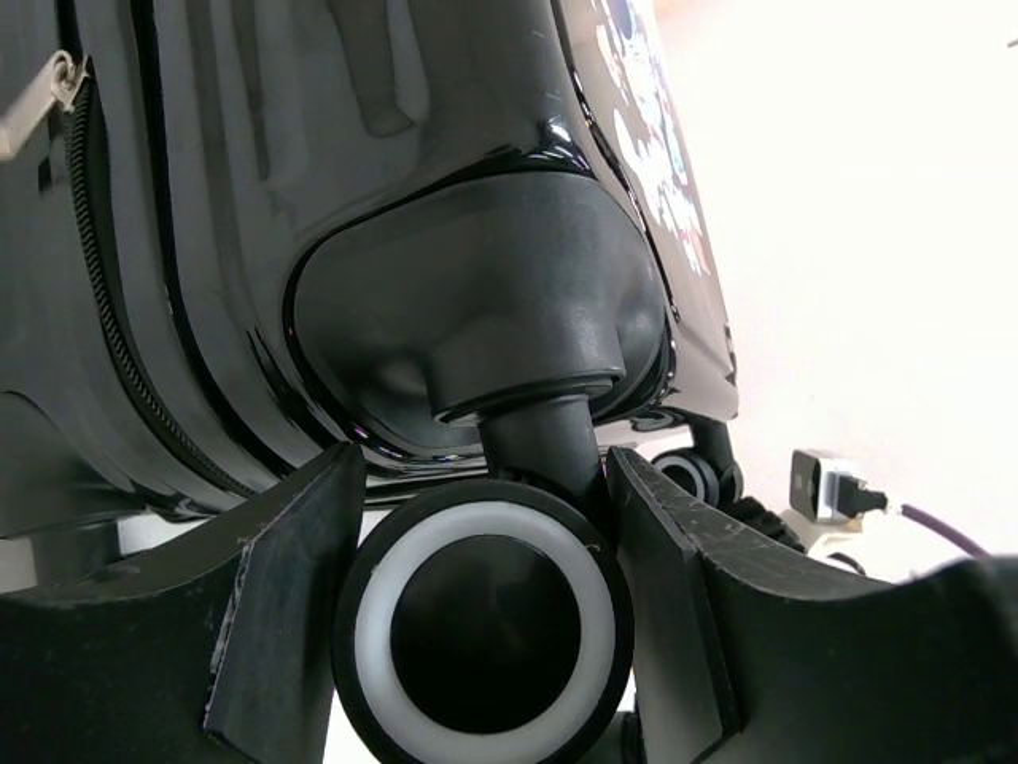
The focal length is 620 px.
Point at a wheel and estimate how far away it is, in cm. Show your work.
Location: (482, 635)
Edge pixels: (336, 622), (632, 622)
Apparent span = 632 - 336 = 296 px
Actual span ~ 5.1 cm
Distance from the camera = focal length * actual span / apparent span = 620 * 5.1 / 296 = 10.7 cm
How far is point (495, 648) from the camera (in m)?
0.106
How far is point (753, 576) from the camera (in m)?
0.071
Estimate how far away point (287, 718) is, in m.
0.098
